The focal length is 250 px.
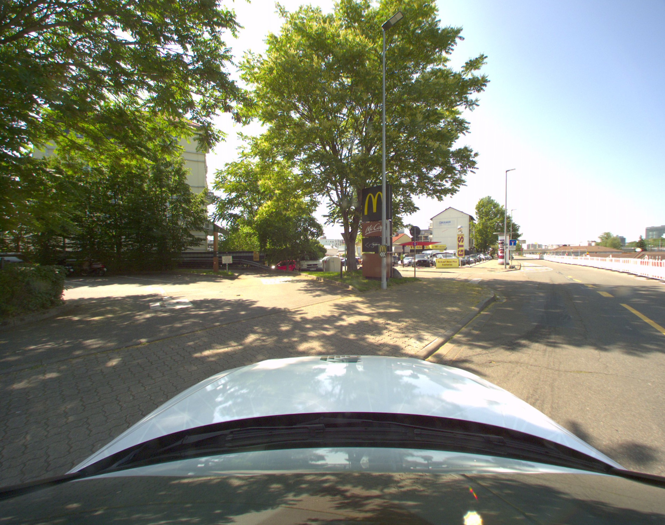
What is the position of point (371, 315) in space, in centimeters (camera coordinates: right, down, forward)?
(80, 125, 579)

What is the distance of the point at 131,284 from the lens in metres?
11.6

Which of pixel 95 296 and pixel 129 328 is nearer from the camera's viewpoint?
pixel 129 328

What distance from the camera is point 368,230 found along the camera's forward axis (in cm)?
1185

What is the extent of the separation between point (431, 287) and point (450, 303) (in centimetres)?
321

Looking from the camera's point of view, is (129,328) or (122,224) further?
(122,224)

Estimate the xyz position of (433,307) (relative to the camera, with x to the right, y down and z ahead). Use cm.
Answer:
(263, 125, 676)

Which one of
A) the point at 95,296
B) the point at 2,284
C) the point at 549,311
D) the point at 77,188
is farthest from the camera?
the point at 95,296

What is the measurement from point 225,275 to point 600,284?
1924 centimetres

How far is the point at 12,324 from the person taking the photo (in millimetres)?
4840

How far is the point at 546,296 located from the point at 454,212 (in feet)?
231

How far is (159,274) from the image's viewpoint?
52.9 ft

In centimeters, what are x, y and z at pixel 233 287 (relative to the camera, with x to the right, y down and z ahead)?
(-449, 113, 1071)

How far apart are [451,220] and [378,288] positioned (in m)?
71.7

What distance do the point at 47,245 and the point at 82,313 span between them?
15.9 m

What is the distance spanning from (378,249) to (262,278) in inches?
295

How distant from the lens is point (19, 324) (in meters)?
4.86

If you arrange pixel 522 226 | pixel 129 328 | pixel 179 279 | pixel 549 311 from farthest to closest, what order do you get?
pixel 522 226
pixel 179 279
pixel 549 311
pixel 129 328

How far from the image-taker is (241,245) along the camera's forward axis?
28087 millimetres

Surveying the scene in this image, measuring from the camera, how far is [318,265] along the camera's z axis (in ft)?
65.8

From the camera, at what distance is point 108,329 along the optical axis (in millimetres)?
4469

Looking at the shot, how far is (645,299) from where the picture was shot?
7788mm

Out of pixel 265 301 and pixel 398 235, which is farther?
pixel 398 235
